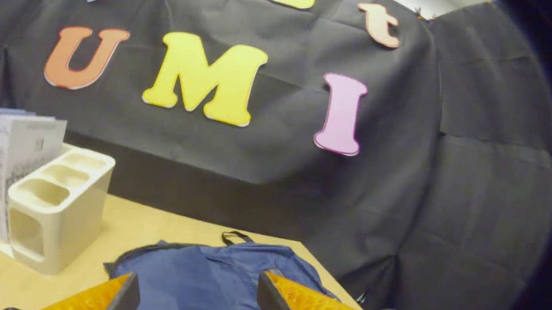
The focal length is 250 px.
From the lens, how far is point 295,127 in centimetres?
76.8

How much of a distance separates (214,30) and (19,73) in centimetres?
77.9

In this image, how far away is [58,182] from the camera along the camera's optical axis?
0.26 m

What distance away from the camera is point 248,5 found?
74.0cm

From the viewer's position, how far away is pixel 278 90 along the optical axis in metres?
0.76

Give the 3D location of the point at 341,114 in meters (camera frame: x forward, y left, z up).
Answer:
(0.785, -0.227, 0.154)

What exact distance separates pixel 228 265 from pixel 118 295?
34.8cm

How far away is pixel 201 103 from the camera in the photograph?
701 mm

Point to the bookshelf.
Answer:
(54, 206)

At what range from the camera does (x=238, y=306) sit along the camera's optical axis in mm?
277

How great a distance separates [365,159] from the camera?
834 mm

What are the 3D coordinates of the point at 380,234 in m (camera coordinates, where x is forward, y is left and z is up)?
(0.847, -0.441, -0.334)

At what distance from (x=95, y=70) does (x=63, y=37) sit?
265mm

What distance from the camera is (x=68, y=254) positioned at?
0.24 meters

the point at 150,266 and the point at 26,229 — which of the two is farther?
the point at 150,266

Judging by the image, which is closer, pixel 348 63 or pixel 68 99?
pixel 68 99

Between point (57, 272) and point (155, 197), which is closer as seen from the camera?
point (57, 272)

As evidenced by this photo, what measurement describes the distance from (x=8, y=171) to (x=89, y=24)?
2.500ft
